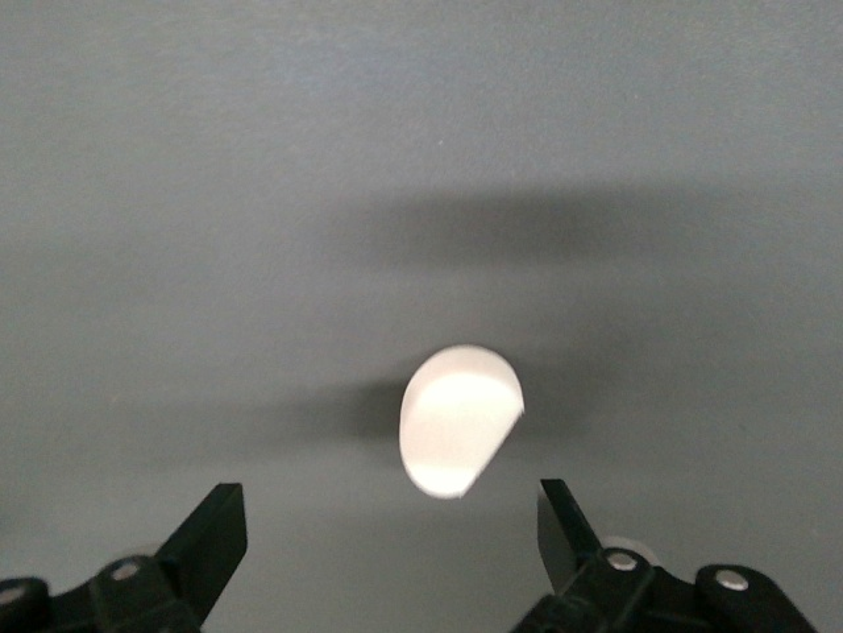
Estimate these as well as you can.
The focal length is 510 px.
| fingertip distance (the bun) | 0.06 metres |
